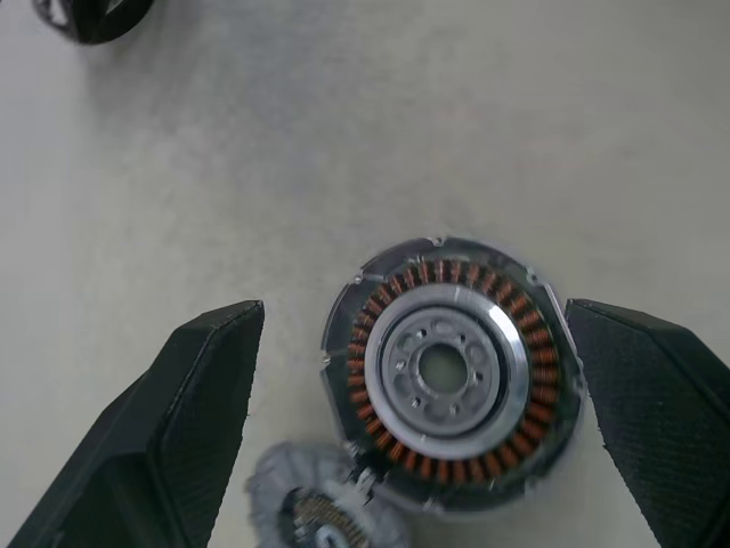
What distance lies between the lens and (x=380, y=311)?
0.542ft

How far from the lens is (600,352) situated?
0.089 metres

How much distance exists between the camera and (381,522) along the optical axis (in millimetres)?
149

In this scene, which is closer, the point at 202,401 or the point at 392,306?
the point at 202,401

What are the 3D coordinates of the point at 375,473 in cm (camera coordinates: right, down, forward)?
(0.4, 6.8, 15.4)

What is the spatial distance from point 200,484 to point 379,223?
142 millimetres

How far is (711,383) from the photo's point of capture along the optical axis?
0.064m

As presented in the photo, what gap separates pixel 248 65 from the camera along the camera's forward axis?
24.7 centimetres

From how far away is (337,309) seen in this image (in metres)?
0.179

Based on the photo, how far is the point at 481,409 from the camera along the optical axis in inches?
5.80

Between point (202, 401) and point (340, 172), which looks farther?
point (340, 172)

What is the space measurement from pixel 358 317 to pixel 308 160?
0.091m

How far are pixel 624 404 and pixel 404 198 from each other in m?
0.129

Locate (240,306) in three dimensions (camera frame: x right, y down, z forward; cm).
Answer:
(-2.7, 0.6, 9.8)

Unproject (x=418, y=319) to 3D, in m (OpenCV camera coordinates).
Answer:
(0.019, 0.015, 0.158)

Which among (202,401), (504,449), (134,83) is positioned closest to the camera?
(202,401)

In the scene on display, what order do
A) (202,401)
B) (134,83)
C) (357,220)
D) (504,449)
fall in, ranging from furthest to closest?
(134,83), (357,220), (504,449), (202,401)

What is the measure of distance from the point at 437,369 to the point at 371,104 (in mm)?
126

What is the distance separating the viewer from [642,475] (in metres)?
0.077

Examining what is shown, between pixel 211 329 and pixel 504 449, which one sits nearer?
pixel 211 329

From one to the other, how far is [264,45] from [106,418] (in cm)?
23.4

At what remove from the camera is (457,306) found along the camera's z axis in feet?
0.503

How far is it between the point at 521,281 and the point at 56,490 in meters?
0.136
